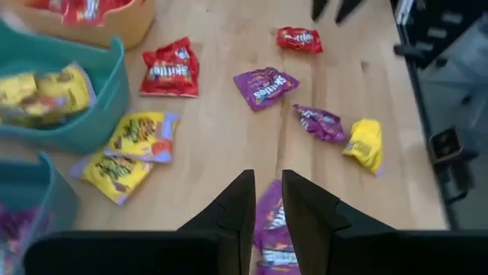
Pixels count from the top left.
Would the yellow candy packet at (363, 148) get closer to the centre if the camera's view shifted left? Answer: No.
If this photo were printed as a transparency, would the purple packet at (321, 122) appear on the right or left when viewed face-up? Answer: Right.
